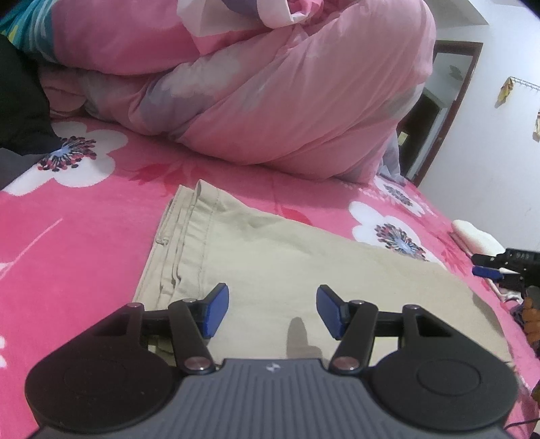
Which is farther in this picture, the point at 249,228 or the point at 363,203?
the point at 363,203

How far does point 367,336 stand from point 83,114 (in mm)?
571

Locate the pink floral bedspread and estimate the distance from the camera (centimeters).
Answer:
(68, 243), 16.1 centimeters

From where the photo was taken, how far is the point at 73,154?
0.873ft

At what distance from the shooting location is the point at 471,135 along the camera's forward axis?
55.22 inches

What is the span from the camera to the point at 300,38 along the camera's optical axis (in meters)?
0.26

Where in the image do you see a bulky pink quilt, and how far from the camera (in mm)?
(270, 84), 276 mm

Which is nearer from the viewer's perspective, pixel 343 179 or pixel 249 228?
pixel 249 228

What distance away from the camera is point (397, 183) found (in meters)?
0.92

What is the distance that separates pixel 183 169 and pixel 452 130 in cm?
223.4

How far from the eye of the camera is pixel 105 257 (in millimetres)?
171

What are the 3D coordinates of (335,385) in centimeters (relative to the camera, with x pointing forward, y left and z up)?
(5.1, -1.6, -3.8)

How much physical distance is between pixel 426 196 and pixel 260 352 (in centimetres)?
218.9

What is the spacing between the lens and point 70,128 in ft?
1.05

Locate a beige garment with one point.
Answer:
[287, 260]

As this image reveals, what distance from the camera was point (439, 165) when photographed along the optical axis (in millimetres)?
1726

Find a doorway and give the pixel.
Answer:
(442, 111)

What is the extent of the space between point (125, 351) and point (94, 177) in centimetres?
28.0

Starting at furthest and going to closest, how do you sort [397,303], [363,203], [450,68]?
[450,68]
[363,203]
[397,303]

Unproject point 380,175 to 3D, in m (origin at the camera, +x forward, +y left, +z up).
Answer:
(0.879, -0.417, 0.207)

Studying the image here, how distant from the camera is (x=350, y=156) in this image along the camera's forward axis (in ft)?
1.51
